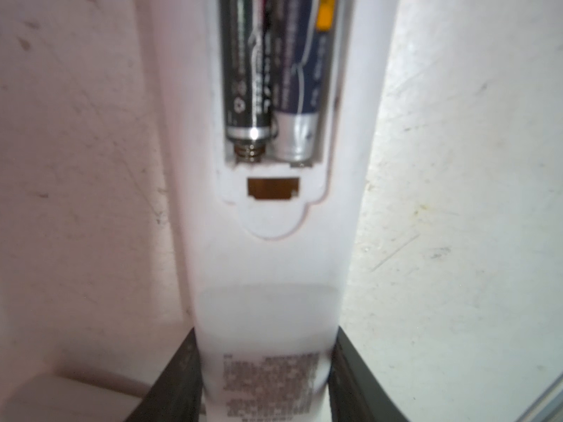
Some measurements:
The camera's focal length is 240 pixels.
Input: Roughly how far is the point at 259,373 from the point at 11,163 in the actual scene?
Output: 9.7 centimeters
Input: Depth to the point at 166,155, please.
Output: 6.7 centimeters
Input: The point at 33,360 — depth?
Output: 9.2 centimeters
Input: How far from the camera would you say the point at 381,338 is?
Output: 11.0 centimeters
Input: Estimate depth: the point at 517,151.
Output: 8.1 centimeters
Input: Depth reading at the point at 424,183?
Output: 8.1 centimeters
